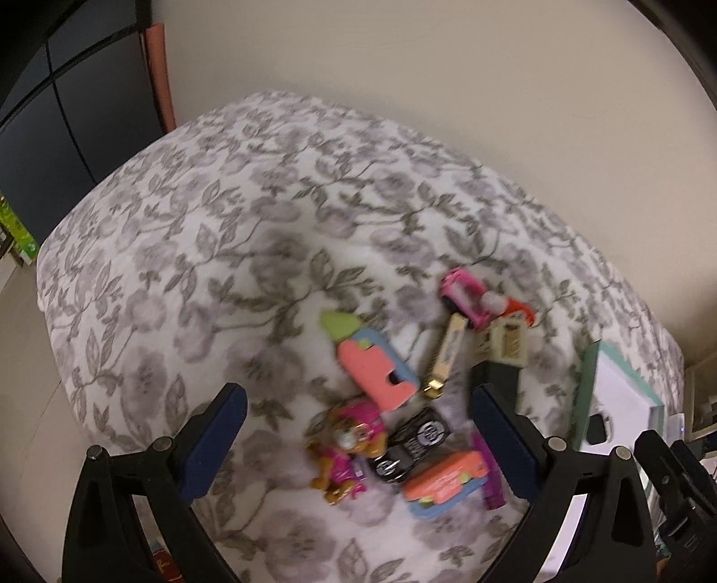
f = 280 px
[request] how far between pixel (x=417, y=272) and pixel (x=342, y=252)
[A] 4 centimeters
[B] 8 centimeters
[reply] B
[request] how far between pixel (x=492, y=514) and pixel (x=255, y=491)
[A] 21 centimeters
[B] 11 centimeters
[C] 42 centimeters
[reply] A
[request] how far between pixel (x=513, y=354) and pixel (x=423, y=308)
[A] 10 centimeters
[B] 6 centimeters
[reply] A
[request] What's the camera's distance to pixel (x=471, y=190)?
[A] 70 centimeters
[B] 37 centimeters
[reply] B
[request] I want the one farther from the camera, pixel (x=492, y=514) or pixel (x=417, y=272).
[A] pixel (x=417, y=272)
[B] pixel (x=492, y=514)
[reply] A
